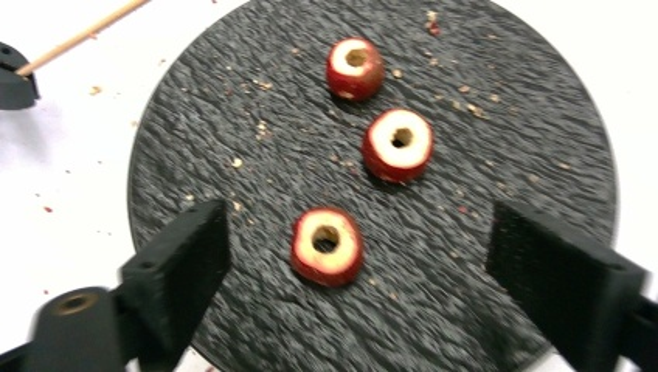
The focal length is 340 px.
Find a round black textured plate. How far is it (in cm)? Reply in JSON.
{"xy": [425, 316], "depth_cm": 12.9}
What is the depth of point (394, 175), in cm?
14.3
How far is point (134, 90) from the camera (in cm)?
19.7
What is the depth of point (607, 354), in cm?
6.2
